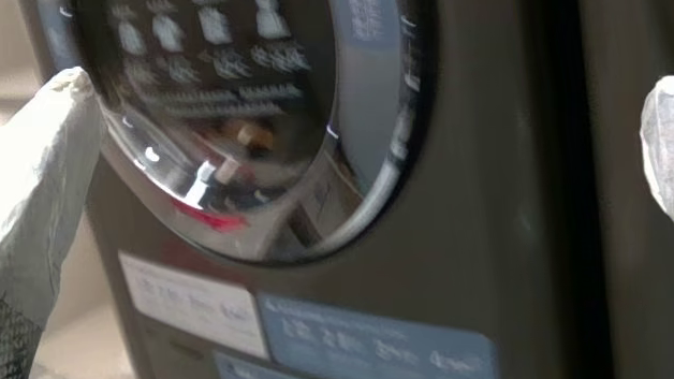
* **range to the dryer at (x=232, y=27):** 29.8 inches.
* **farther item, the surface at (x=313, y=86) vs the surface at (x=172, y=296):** The surface at (x=172, y=296).
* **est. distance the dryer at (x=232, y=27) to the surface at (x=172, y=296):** 16.4 inches.
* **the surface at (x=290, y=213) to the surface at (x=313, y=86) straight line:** 5.9 inches.
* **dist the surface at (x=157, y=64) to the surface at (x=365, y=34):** 13.7 inches.
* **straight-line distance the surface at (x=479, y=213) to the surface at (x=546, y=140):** 3.4 inches.
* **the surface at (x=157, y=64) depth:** 34.1 inches.
